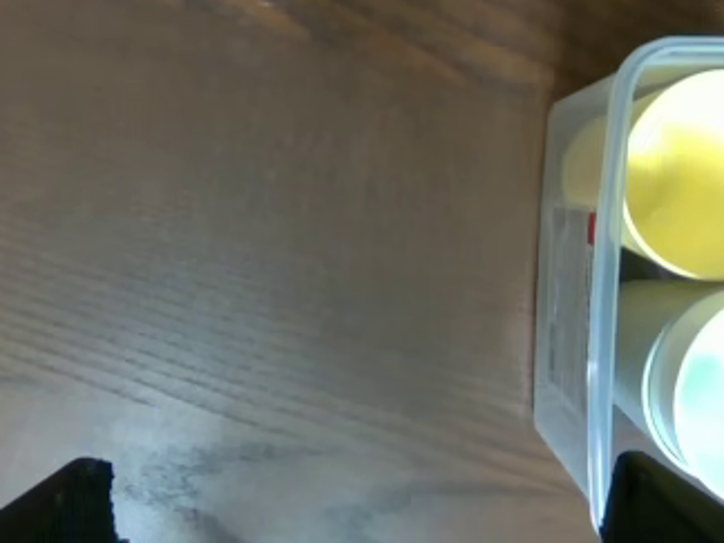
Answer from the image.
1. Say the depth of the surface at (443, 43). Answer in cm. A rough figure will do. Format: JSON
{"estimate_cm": 33}
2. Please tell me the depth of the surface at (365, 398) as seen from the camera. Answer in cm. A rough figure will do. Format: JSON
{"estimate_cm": 35}
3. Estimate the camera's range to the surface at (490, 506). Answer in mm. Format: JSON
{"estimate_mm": 362}
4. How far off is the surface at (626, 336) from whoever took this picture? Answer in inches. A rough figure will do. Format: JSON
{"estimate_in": 11}
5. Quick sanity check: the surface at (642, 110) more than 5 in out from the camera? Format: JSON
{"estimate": true}
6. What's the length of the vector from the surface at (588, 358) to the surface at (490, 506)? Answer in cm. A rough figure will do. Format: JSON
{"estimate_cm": 14}
